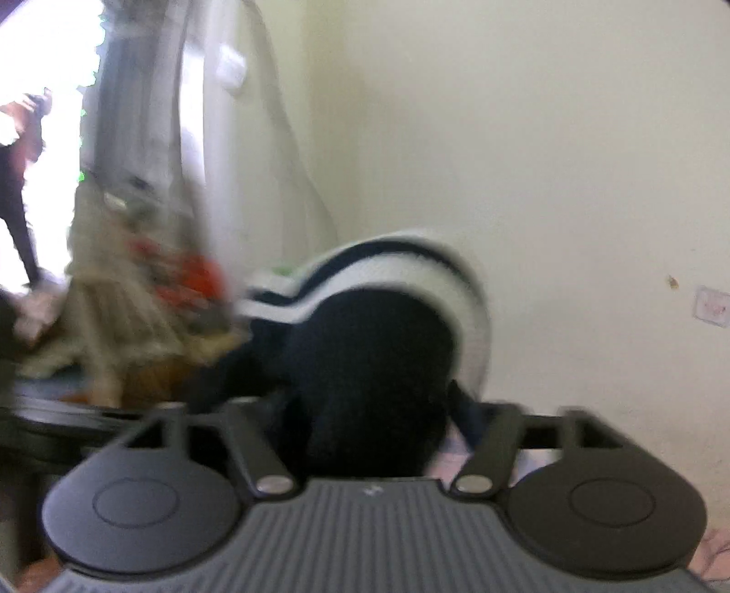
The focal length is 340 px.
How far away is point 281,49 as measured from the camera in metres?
0.439

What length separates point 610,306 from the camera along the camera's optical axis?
0.218 metres

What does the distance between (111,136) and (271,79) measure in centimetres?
140.9

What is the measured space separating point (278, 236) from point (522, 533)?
1.780 ft

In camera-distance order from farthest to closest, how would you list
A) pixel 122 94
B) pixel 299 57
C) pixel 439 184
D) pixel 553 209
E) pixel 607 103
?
pixel 122 94, pixel 299 57, pixel 439 184, pixel 553 209, pixel 607 103

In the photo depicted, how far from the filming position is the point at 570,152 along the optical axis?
0.212 meters

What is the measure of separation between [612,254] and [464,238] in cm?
14.5

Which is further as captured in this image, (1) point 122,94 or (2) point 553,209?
(1) point 122,94

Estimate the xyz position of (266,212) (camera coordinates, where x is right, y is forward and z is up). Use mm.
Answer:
(-178, 516, 153)

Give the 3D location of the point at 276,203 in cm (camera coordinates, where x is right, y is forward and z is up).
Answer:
(-16.2, 51.5, 16.6)

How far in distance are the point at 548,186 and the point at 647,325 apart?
5.28 inches

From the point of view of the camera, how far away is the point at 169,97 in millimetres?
619

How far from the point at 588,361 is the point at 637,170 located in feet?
0.514

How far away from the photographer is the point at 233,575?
0.111 feet

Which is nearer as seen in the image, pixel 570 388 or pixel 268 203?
pixel 570 388

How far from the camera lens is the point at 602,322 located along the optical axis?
22.6 centimetres

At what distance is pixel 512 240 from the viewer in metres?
0.276

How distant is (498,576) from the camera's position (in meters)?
0.035

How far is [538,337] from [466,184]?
0.156m

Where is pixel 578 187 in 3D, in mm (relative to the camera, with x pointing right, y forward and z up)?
(154, 216, 91)

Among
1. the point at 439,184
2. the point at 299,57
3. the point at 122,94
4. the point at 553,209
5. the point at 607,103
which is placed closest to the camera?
the point at 607,103

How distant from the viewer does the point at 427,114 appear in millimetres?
306
